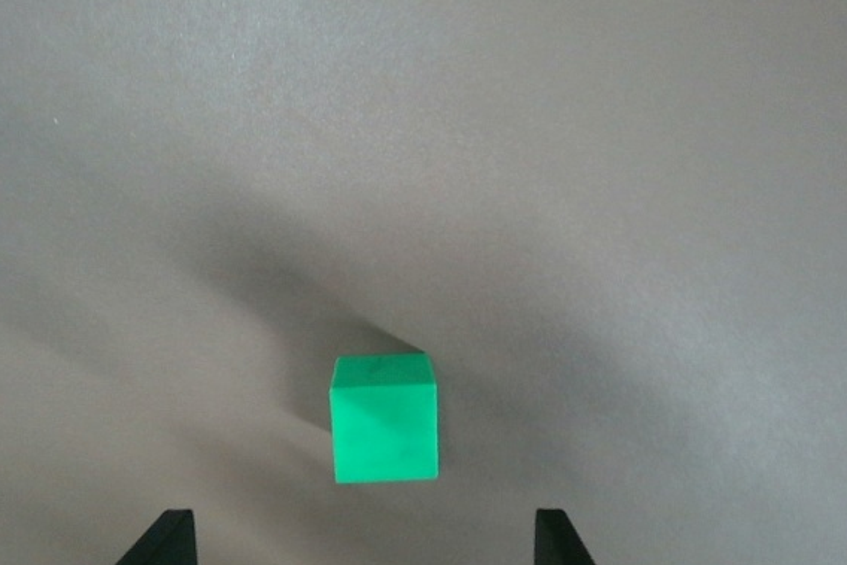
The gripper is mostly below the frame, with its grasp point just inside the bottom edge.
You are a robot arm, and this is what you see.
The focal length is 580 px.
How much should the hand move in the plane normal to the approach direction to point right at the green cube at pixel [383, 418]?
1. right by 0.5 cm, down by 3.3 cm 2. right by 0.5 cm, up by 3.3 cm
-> 2
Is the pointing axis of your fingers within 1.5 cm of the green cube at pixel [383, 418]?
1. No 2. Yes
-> 1
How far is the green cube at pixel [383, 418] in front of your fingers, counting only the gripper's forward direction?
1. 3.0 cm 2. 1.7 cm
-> 2
